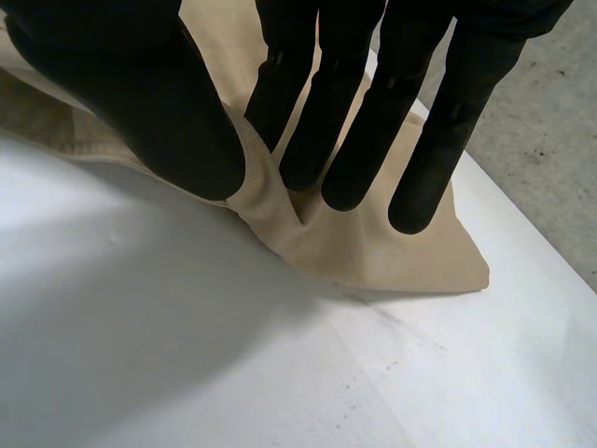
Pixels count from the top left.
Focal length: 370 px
Of the point at (165, 330) and the point at (34, 329), the one sitting further away is the point at (165, 330).
From the viewpoint of this photo, the point at (410, 274) is 238 mm away.
distance from the point at (248, 282) to the point at (34, 329) is roughly 82 mm
In this image, the depth of the point at (184, 355) is roughly 135 mm.
Checking the point at (248, 282) against the point at (17, 299), the farther from the camera turns out to be the point at (248, 282).
The point at (159, 265) is at a depth of 150 mm.
